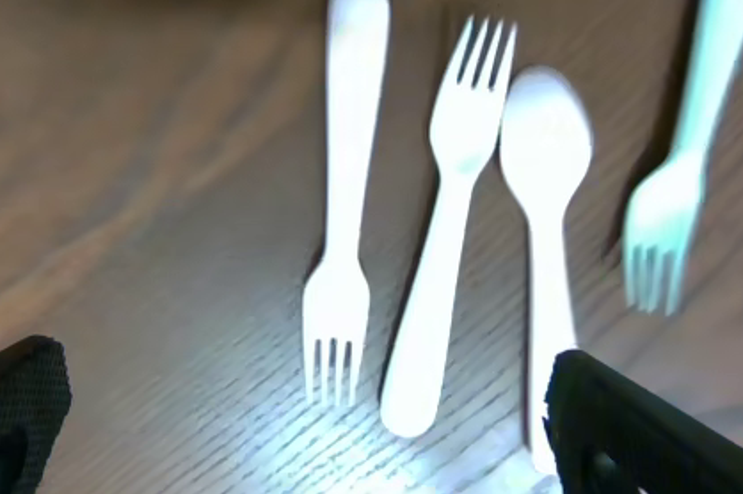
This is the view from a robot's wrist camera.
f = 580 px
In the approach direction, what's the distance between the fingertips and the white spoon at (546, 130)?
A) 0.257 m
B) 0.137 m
B
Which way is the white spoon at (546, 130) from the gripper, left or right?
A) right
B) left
A
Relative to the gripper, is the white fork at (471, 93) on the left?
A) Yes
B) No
B
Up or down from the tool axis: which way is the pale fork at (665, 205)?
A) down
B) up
A
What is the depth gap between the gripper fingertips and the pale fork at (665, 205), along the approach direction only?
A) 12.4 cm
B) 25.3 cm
A
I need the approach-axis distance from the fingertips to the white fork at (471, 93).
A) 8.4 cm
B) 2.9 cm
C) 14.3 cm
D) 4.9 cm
C
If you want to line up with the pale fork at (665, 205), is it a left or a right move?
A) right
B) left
A
